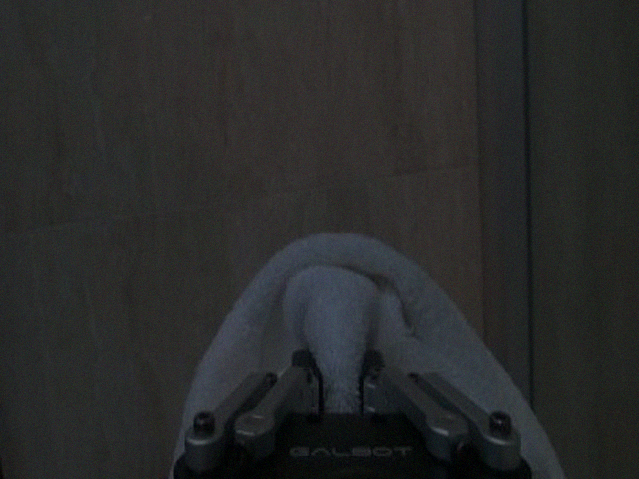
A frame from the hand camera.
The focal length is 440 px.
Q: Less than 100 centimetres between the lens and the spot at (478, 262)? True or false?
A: True.
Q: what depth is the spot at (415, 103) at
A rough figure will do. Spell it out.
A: Forty-three centimetres.
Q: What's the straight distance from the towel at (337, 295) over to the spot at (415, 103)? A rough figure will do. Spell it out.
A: Twenty-eight centimetres.
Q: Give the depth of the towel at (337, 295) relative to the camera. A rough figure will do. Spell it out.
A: Twenty centimetres.
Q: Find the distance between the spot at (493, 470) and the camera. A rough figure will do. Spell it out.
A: Thirteen centimetres.
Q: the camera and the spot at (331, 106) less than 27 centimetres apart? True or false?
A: False.
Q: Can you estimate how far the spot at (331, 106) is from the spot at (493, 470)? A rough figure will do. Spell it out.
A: Thirty-three centimetres.
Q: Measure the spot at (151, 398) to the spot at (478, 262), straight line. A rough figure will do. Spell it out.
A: Thirty-five centimetres.
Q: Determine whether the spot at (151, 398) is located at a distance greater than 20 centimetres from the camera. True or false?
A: True.
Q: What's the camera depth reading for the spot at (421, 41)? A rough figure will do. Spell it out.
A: Forty-three centimetres.
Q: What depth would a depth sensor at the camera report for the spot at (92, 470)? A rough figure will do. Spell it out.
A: Forty-five centimetres.
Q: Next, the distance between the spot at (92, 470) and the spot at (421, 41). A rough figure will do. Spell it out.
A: Forty-six centimetres.
